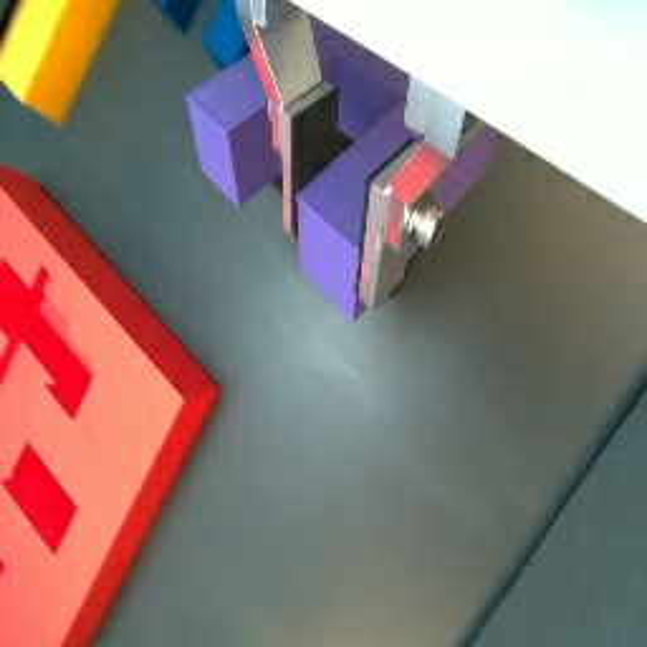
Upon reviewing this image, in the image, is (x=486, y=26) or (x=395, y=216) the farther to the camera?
(x=395, y=216)

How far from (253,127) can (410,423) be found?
0.18 m

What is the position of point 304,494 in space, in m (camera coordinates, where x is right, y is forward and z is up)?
(-0.008, 0.292, -0.093)

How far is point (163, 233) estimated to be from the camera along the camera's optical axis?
0.32m

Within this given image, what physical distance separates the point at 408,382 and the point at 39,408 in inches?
10.39

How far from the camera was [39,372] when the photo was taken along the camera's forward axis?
295 millimetres

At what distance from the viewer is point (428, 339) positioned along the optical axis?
0.27 metres

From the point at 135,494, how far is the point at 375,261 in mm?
220

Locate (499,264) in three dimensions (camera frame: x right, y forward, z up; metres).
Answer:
(0.122, 0.262, 0.031)

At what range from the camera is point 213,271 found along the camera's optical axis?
0.31 m

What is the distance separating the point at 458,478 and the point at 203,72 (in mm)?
300

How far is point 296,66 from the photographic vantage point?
0.424 feet

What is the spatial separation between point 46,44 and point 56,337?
0.17 meters

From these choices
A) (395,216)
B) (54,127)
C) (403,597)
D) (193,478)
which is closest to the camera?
(395,216)

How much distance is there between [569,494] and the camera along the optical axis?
0.824ft

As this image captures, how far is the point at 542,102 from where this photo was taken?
0.07m

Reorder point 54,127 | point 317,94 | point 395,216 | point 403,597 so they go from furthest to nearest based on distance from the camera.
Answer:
1. point 54,127
2. point 403,597
3. point 317,94
4. point 395,216

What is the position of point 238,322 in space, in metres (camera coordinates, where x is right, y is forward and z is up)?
(-0.059, 0.305, 0.002)

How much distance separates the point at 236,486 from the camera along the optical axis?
0.30 metres

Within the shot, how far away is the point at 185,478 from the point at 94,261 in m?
0.15

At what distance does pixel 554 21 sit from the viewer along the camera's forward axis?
5.8cm

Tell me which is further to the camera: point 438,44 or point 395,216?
point 395,216

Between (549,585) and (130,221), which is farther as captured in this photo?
(130,221)
